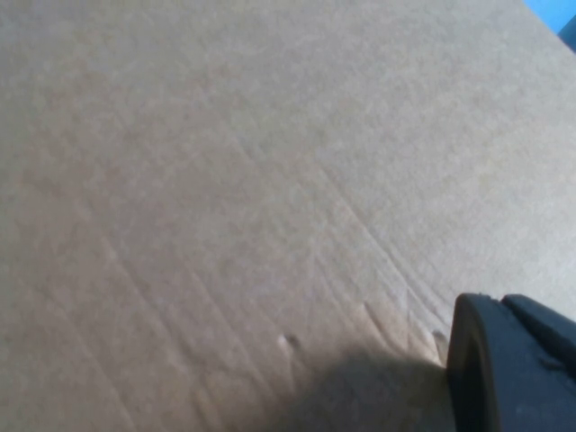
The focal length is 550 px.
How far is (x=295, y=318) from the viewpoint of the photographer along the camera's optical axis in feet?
0.269

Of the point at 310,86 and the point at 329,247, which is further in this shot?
the point at 310,86

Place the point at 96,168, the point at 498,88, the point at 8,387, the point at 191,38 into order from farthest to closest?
the point at 498,88 → the point at 191,38 → the point at 96,168 → the point at 8,387

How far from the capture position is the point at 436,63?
0.136 metres

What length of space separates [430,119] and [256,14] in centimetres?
4.4

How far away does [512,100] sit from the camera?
141 mm

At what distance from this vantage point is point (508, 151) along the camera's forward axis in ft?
0.418

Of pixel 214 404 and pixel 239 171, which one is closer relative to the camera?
pixel 214 404

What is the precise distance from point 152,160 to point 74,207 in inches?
0.59

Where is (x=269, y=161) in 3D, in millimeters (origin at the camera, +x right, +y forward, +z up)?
(-4, 97, 11)

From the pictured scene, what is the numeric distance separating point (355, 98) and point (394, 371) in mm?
59

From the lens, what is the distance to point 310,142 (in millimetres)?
104

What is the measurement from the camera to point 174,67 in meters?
0.101

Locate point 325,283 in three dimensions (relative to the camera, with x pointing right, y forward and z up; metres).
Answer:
(0.006, 0.087, -0.010)

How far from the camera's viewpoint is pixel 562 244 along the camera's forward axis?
0.381 feet

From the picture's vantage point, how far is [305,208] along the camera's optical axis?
0.310ft

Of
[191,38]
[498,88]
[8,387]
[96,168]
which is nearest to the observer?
[8,387]

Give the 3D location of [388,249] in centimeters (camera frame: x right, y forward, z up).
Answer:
(1.7, 9.7, -0.5)

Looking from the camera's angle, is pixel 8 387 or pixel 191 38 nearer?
pixel 8 387

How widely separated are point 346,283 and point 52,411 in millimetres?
46

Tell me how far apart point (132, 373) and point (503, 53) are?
132 mm

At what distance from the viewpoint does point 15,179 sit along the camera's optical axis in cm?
7.7

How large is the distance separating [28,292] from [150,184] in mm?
24
